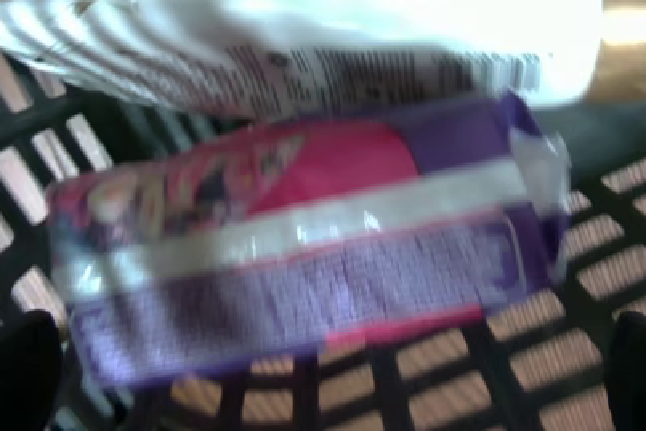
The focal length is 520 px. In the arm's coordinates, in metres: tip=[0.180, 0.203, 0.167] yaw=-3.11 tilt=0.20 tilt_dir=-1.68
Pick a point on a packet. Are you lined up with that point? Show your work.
Packet: at (319, 234)
Where the gripper would land: (317, 284)
Error right in the image: about 0.000 m
Error up in the image: about 0.011 m
Image right, in the arm's axes = (cos(yaw), sin(yaw)) = (cos(-3.11), sin(-3.11)) = (-1.000, -0.032)
Image up, in the arm's axes = (-sin(yaw), cos(yaw)) = (0.032, -1.000)
Move = error right * image right + error up * image up = 0.000 * (-1.000, -0.032) + 0.011 * (0.032, -1.000) = (0.000, -0.011) m
Goal = tip + move = (0.180, 0.203) + (0.000, -0.011) = (0.180, 0.192) m
Length of the move = sqrt(0.000^2 + (-0.011)^2) = 0.011 m
Lined up (within 0.02 m)? 0.011 < 0.02, so yes
